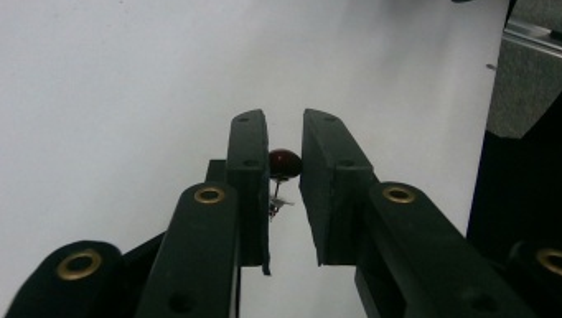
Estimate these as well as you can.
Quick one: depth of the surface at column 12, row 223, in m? 0.176
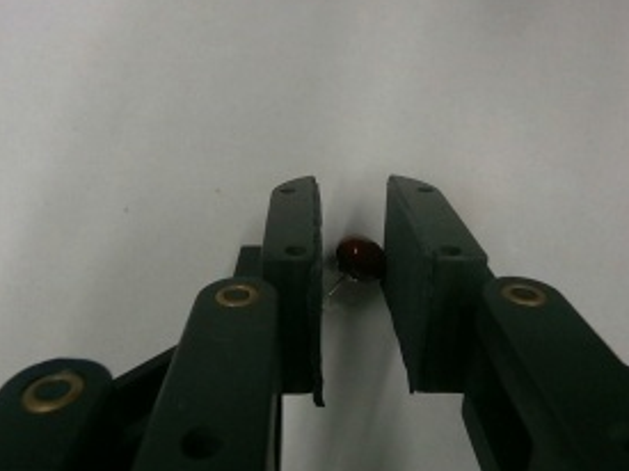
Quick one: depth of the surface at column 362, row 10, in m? 0.130
